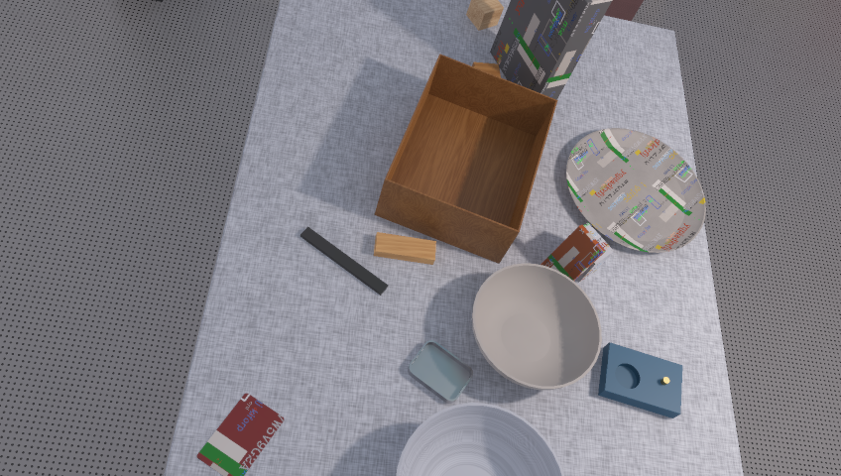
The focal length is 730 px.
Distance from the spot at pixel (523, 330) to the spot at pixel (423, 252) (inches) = 6.4
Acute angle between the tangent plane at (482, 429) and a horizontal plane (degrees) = 51
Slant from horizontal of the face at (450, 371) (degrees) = 0
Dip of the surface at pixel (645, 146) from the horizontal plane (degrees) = 25
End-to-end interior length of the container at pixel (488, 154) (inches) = 9.2
